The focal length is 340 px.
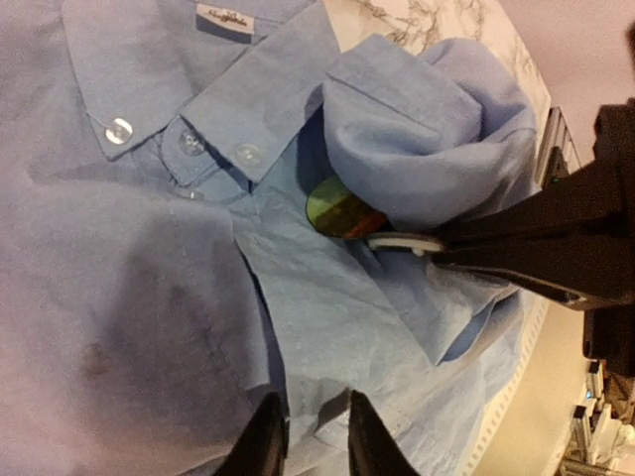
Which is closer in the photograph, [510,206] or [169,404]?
[169,404]

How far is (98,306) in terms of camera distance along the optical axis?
0.301 feet

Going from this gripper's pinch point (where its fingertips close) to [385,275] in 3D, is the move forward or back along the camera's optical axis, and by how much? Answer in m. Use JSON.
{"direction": "forward", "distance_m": 0.050}

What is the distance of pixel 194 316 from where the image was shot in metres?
0.10

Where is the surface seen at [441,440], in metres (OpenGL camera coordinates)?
(0.089, -0.146, -0.197)

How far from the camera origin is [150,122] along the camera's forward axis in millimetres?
128

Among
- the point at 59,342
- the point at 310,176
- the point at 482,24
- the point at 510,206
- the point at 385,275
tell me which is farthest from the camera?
the point at 482,24

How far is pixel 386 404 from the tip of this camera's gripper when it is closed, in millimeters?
61

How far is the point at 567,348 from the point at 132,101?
0.63 m

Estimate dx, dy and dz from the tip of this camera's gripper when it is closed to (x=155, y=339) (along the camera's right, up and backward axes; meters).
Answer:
(-0.053, 0.018, -0.007)

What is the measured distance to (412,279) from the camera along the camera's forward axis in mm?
137

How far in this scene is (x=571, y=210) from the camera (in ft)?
0.29

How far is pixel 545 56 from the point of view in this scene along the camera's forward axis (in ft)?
1.32

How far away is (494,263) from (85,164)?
0.524ft

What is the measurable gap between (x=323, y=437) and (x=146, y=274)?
95 millimetres

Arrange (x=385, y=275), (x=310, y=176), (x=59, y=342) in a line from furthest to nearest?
(x=310, y=176) → (x=385, y=275) → (x=59, y=342)

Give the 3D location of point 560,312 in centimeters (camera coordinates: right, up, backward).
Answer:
(36.3, -11.7, -40.1)

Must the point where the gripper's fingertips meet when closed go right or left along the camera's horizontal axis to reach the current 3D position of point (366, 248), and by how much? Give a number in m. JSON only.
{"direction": "right", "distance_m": 0.023}

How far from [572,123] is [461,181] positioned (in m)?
0.59

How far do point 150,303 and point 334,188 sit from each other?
0.09m

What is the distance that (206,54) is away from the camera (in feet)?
0.47

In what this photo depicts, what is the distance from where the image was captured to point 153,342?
99 mm

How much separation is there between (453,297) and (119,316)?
12.5 centimetres

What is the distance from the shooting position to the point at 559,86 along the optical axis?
17.05 inches

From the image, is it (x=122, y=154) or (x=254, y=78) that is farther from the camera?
(x=254, y=78)

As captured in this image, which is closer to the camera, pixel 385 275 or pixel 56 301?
pixel 56 301

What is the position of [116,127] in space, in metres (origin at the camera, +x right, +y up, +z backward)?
(-0.082, 0.044, -0.120)
